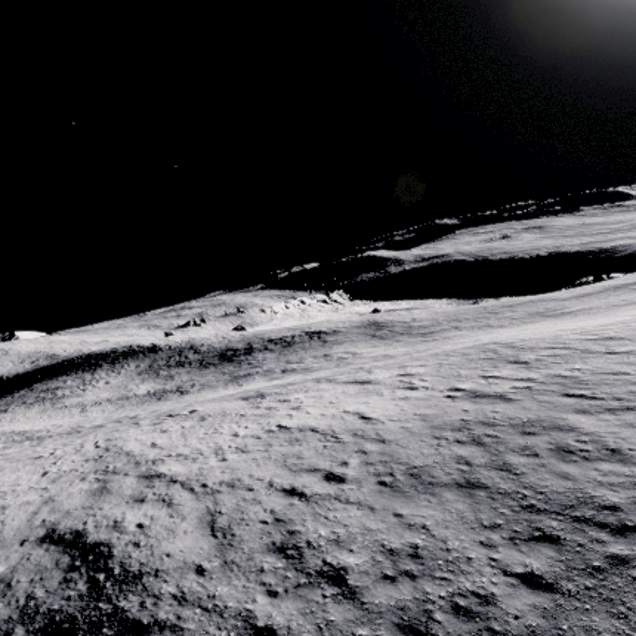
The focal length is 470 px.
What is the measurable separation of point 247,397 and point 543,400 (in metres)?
15.0

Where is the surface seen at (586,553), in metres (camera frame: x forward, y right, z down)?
(7.71, 4.29, 3.73)

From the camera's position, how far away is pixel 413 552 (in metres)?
8.72

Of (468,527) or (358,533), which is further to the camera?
(358,533)

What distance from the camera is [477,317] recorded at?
5739cm

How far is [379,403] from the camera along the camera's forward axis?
17157mm

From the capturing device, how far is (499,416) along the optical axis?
44.1 ft

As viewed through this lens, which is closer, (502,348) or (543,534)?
(543,534)

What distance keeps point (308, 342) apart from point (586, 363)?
1949 inches

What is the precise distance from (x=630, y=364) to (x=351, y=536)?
1172 centimetres

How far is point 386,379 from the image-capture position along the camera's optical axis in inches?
818

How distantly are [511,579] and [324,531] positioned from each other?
367 cm

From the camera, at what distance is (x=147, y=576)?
387 inches

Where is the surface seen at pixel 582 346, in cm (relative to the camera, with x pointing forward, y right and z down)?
(1928, 1103, 119)

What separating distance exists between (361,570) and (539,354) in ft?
46.4

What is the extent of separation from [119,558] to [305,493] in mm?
4020

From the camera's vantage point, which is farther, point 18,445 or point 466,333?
point 466,333

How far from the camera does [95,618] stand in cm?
898

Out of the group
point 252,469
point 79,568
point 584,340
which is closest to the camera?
point 79,568

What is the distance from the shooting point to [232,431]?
58.0 feet

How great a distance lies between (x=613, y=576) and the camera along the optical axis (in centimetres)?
717

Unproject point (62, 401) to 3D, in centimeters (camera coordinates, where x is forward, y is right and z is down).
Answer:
(6203, -3127, 1006)

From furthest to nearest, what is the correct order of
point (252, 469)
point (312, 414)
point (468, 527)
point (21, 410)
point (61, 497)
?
point (21, 410), point (312, 414), point (61, 497), point (252, 469), point (468, 527)
